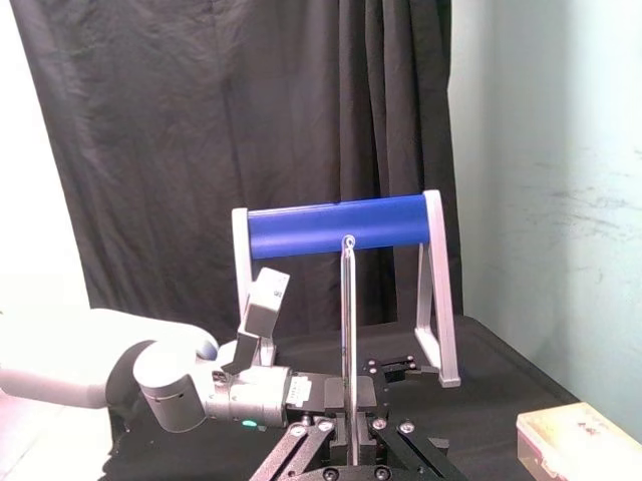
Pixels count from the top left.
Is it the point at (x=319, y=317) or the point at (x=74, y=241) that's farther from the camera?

The point at (x=74, y=241)

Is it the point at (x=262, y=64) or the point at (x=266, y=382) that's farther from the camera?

The point at (x=262, y=64)

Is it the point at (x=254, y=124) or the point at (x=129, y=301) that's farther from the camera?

The point at (x=129, y=301)

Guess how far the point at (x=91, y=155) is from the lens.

4.3 feet

